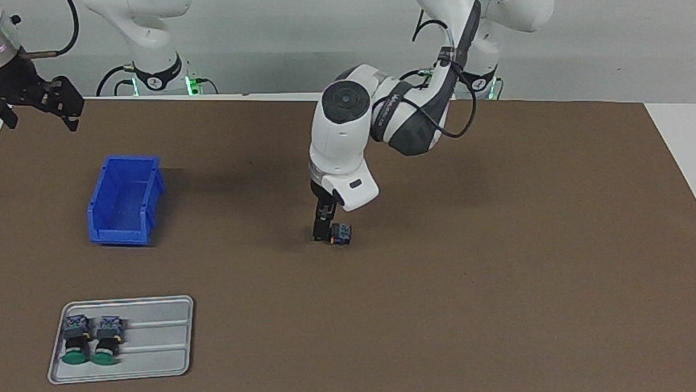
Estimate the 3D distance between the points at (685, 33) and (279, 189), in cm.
178.7
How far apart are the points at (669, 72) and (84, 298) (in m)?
2.31
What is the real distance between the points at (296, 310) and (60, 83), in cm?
54.0
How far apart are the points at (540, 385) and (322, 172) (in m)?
0.52
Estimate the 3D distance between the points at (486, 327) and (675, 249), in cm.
45.8
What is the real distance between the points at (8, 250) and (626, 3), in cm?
205.3
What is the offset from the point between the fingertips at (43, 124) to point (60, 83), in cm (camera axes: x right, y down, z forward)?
6.9, -4.2, -8.8
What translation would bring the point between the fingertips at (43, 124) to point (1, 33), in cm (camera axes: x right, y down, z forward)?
5.3, -7.6, -18.6
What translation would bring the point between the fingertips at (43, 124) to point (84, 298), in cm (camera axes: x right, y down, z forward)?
-1.7, 29.8, 17.2
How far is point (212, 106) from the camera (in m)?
1.22
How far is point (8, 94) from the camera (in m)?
0.62
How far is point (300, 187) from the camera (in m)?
1.09
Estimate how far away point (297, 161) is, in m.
1.13
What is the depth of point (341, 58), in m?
1.93
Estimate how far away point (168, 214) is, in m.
1.04
